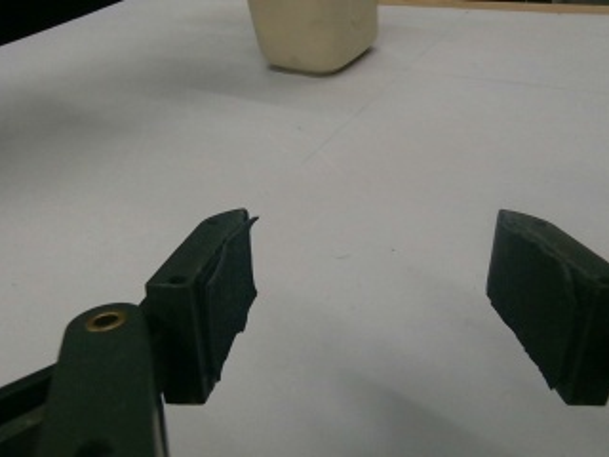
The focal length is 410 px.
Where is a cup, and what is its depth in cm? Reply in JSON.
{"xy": [313, 31], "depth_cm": 29.0}
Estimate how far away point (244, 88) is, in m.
0.32
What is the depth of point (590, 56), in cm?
29.0
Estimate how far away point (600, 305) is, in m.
0.07
